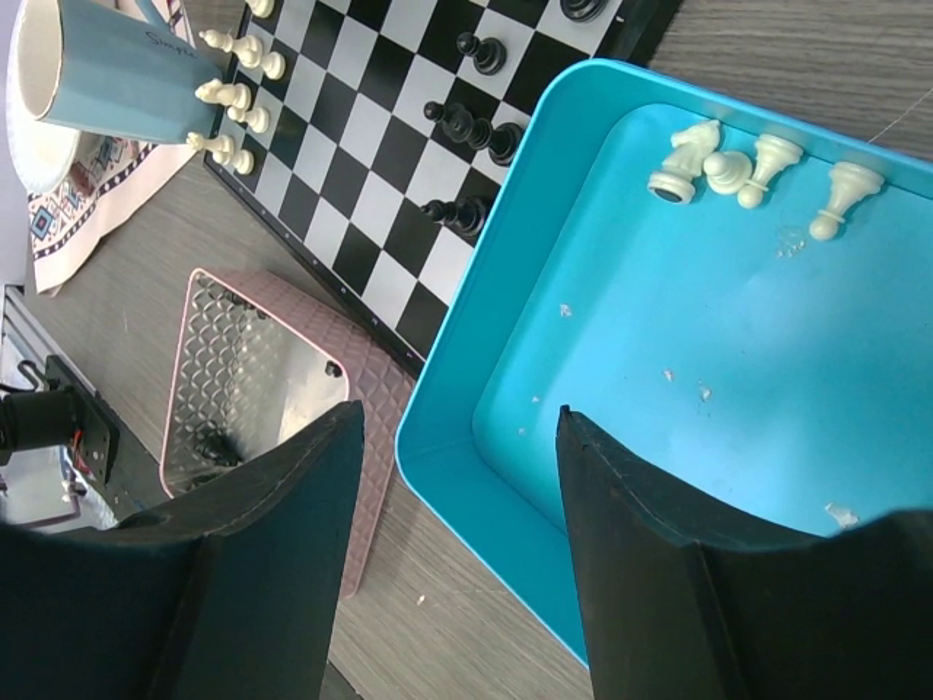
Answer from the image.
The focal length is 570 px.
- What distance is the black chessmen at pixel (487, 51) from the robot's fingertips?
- approximately 18 cm
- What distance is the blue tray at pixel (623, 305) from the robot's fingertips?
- approximately 12 cm
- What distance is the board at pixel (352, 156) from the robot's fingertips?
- approximately 22 cm
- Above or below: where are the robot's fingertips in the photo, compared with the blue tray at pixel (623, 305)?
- below
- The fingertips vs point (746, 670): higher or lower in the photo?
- higher
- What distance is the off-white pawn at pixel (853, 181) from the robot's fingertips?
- approximately 15 cm
